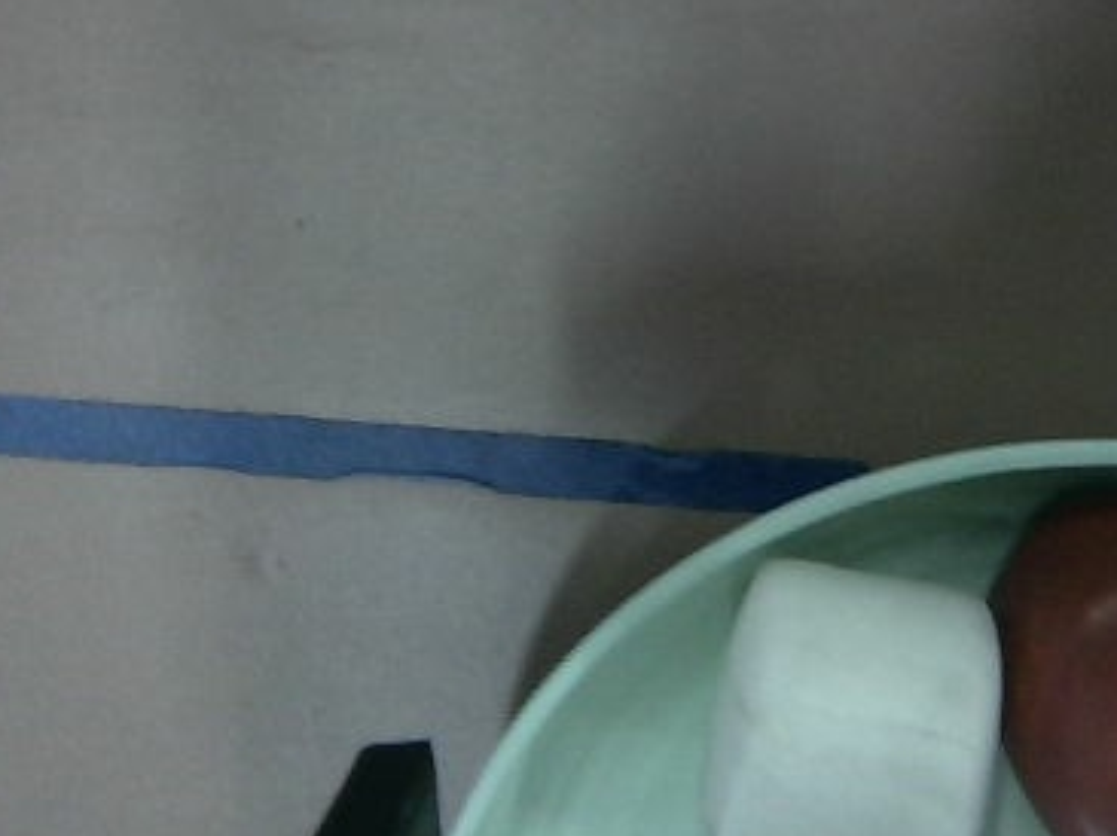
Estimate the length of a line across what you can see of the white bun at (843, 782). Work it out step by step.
True size ≈ 3.7 cm
Edge pixels: (705, 773), (991, 793)
Size in the image = √((991 − 705)² + (793 − 773)²) = 287 px
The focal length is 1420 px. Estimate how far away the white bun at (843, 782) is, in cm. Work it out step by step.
Distance from the camera = focal length × true size ÷ size in the image = 1420 × 3.7 ÷ 287 = 18.3 cm
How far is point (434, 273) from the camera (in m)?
0.214
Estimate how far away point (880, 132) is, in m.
0.208
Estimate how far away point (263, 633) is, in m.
0.229
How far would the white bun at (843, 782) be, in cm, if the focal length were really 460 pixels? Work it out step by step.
Distance from the camera = focal length × true size ÷ size in the image = 460 × 3.7 ÷ 287 = 5.9 cm
